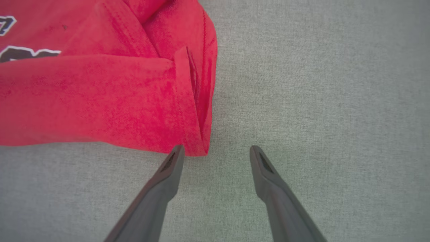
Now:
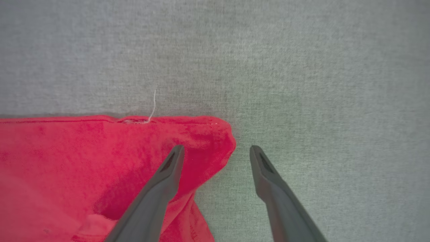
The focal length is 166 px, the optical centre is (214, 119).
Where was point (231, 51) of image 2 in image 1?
out of view
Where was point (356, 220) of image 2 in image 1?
[376, 114]
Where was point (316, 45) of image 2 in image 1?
out of view
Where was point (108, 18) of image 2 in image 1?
out of view
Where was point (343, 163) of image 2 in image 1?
[352, 57]
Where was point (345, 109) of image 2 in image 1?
[346, 19]
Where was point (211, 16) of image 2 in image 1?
out of view
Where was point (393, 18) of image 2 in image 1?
out of view
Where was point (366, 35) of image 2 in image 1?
out of view
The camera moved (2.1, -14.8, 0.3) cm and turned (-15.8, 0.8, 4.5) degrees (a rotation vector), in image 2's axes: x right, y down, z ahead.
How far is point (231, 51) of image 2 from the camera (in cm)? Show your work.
Same point in image 1: out of view, so can't triangulate
Depth ≈ 12.3 cm
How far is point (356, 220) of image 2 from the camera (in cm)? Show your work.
Same point in image 1: (376, 114)
Lens distortion: too large to triangulate
Depth ≈ 14.2 cm
